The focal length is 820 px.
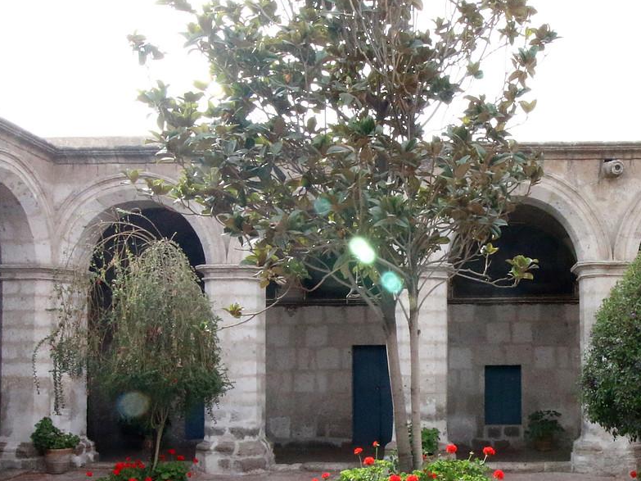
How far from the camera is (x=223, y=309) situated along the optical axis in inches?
466

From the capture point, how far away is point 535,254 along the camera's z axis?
14.9 meters

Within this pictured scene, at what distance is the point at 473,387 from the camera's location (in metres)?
14.9

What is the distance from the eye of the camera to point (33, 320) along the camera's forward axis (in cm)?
1249

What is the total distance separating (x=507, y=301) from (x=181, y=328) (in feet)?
25.1

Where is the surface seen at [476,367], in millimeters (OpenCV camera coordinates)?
(2956, 2380, 14926)

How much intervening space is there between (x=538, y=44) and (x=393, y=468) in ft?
10.8

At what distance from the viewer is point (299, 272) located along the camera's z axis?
18.7 feet

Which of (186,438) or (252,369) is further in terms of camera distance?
(186,438)

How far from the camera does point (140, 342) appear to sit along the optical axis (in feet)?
29.4

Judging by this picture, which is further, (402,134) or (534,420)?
(534,420)

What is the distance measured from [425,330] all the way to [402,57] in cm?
651

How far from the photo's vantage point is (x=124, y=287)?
30.7ft

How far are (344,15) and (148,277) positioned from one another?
13.9ft

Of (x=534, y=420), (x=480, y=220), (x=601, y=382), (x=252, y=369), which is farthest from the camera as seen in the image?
(x=534, y=420)

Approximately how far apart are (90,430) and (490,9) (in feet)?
42.7

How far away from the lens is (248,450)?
1167 centimetres

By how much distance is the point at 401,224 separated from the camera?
5244 mm

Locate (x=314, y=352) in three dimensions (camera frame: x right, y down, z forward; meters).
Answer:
(-0.05, 2.14, 15.46)

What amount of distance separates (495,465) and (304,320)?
203 inches

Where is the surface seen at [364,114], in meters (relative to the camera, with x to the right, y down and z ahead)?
(0.32, -0.80, 5.54)

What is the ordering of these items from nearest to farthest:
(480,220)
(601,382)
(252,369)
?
(480,220), (601,382), (252,369)

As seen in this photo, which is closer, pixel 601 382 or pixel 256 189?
pixel 256 189
